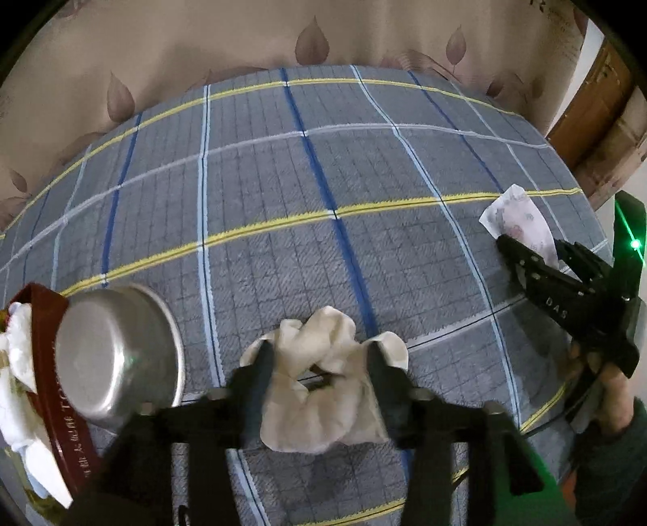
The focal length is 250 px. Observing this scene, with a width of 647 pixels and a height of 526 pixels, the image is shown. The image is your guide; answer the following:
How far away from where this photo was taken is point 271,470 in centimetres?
11.7

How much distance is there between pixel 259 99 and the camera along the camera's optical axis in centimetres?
23.5

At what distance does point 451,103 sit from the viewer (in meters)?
0.27

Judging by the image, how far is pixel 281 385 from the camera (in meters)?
0.12

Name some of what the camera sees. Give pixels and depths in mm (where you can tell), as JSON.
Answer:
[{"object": "plaid bed cover", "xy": [324, 202], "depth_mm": 188}, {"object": "crumpled cream cloth", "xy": [324, 376], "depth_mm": 139}, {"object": "dark red box", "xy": [57, 390]}, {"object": "steel bowl", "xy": [109, 348]}]

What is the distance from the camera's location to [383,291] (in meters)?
0.16

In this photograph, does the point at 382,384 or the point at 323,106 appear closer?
the point at 382,384

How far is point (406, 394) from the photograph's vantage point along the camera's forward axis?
0.08 meters

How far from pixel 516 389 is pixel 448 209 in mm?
167

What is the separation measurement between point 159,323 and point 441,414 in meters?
0.17

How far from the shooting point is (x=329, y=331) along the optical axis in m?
0.14

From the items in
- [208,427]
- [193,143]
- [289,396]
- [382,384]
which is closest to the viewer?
[208,427]

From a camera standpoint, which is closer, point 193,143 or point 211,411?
point 211,411

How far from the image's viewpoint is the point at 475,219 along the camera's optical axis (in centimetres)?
19.4

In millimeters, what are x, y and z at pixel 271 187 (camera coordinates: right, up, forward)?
(-39, 75, 192)

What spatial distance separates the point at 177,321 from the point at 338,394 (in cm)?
11.6

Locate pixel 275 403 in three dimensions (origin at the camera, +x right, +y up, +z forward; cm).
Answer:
(-2.2, -6.3, 11.3)

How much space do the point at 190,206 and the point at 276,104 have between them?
16.2cm
